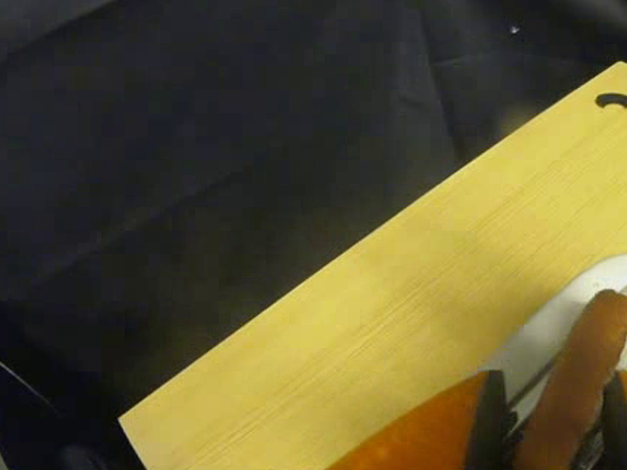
Quick one: depth of the wooden table located at [372, 334]? Answer: About 0.392 meters
In three-dimensional space, how far apart are point [229, 310] and point [527, 235]? Answer: About 0.567 meters
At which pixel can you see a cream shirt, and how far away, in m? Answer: Cream shirt not visible
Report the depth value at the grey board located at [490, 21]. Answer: Not found
Of point [450, 138] and point [245, 6], which is a longer way from the camera? Answer: Point [450, 138]
